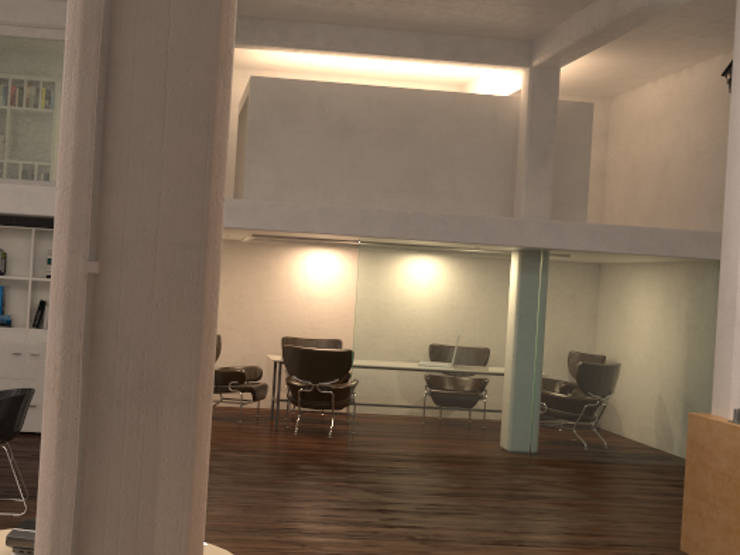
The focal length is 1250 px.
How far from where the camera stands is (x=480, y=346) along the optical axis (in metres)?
15.7

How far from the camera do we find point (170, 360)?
10.0 ft

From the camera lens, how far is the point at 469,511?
11.7m

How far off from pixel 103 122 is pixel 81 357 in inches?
22.7

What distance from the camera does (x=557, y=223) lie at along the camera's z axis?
15.5 m

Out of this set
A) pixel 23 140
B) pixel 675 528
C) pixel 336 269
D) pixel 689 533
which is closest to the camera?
pixel 689 533

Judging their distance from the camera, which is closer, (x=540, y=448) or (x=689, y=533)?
(x=689, y=533)

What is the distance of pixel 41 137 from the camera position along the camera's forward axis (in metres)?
15.5

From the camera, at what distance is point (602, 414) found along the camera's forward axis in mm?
16000

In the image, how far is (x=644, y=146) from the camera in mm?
19008

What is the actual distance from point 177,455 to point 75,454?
9.7 inches

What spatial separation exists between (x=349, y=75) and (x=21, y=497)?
438 inches

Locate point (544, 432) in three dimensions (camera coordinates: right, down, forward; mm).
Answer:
(2189, 1956, 15872)

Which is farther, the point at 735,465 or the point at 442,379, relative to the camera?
the point at 442,379

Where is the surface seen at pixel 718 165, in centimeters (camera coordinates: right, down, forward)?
(450, -144, 1644)

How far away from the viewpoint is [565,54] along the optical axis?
50.4 feet

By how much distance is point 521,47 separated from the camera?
16319mm

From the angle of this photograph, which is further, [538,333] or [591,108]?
[591,108]

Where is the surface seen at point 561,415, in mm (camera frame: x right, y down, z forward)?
(2406, 1746, 15913)

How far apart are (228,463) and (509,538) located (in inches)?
163

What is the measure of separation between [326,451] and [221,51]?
12464mm

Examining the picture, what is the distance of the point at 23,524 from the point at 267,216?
8.82m

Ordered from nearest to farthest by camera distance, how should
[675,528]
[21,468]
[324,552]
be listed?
[324,552], [675,528], [21,468]
